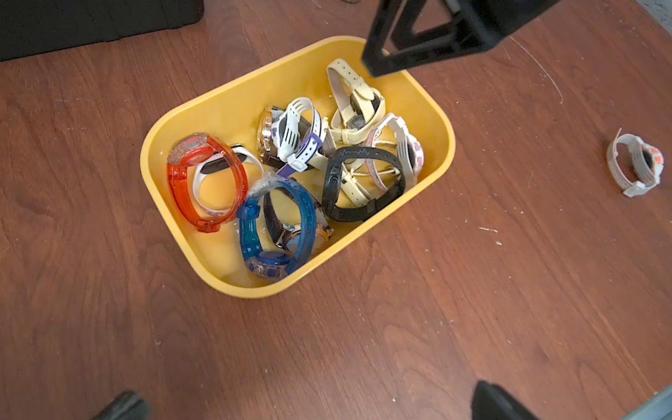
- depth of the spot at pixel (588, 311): 33.6 centimeters
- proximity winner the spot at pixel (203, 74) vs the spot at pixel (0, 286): the spot at pixel (0, 286)
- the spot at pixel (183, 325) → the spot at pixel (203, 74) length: 24.4 centimeters
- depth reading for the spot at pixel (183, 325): 27.0 centimeters
